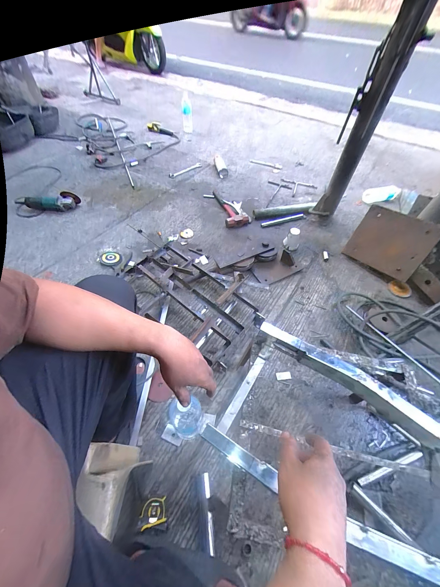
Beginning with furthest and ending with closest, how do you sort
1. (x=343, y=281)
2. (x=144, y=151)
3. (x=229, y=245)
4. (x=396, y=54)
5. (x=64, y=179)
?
(x=144, y=151), (x=64, y=179), (x=229, y=245), (x=343, y=281), (x=396, y=54)

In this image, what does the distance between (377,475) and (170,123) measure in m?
2.926

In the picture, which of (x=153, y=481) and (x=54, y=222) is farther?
(x=54, y=222)

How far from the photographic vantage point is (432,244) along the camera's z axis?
966mm

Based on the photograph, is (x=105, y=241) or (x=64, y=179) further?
(x=64, y=179)

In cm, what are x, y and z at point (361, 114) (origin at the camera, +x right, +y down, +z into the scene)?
(56.0, -70.8, 91.9)

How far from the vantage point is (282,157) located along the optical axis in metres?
1.993

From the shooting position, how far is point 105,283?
1.509 ft

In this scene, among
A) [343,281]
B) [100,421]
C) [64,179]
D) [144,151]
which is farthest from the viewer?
[144,151]

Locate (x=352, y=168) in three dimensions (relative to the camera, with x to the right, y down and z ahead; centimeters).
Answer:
(63.6, -60.0, 112.0)

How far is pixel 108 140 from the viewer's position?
6.287 ft

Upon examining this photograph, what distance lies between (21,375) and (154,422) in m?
0.461

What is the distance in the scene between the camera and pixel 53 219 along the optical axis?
1.288 metres

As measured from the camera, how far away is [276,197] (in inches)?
60.16

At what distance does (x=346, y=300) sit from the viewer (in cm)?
101.5

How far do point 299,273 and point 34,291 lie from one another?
1.002m

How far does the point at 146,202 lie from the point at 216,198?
0.432m

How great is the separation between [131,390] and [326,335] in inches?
28.87

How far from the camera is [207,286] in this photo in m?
1.045

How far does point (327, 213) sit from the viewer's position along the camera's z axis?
4.203ft

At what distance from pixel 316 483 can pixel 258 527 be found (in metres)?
0.220

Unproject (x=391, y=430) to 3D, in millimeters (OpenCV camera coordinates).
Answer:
(535, 426, 724)

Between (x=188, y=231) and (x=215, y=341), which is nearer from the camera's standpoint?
(x=215, y=341)
